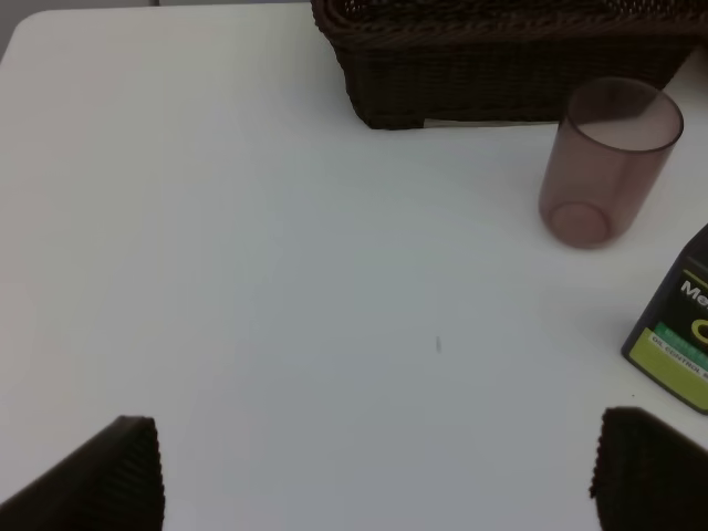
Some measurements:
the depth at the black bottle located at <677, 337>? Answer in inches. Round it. Depth: 15 in.
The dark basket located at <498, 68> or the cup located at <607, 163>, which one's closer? Pretty sure it's the cup.
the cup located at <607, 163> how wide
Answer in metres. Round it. Best guess: 0.07 m.
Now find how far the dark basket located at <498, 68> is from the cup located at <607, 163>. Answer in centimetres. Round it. I get 13 cm.
